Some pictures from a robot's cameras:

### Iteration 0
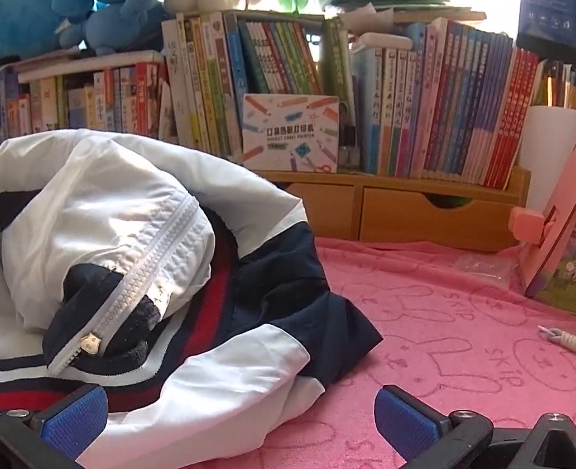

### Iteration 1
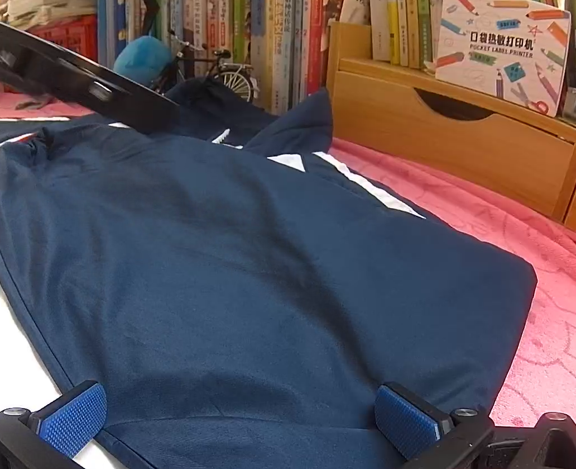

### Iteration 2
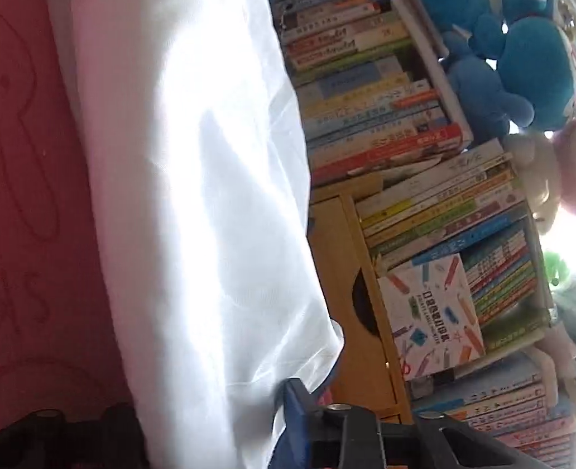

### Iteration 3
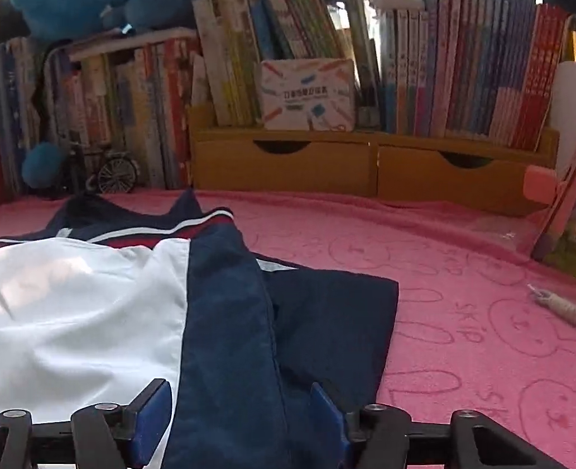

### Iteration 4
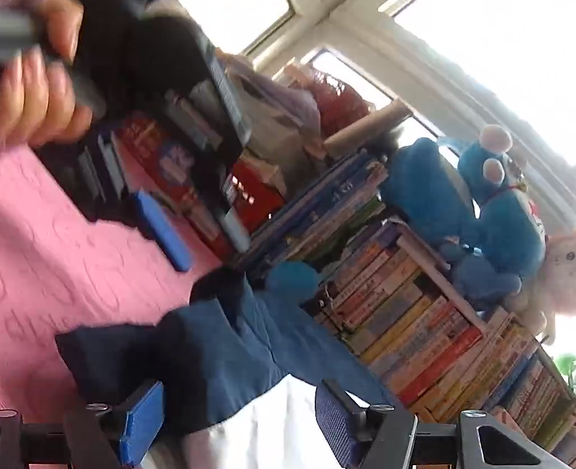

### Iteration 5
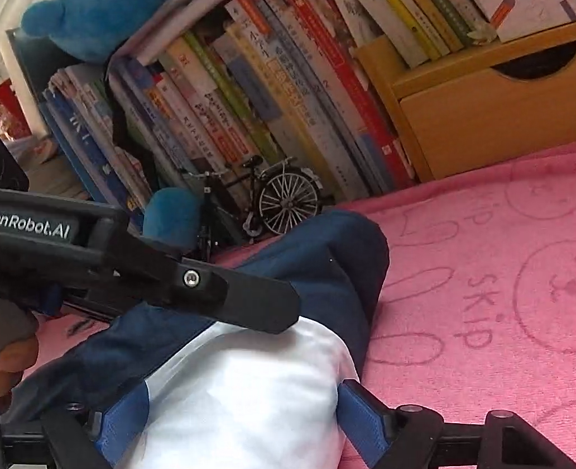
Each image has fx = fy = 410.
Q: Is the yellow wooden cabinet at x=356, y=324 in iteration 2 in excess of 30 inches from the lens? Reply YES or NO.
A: NO
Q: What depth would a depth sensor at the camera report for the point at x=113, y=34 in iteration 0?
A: about 18.8 inches
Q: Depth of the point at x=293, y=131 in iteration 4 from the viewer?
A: about 24.5 inches
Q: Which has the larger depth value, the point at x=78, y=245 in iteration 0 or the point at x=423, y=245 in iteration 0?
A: the point at x=423, y=245 in iteration 0
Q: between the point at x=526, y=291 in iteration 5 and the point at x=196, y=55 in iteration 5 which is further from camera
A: the point at x=196, y=55 in iteration 5
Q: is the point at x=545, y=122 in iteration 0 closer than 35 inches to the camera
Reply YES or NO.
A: YES
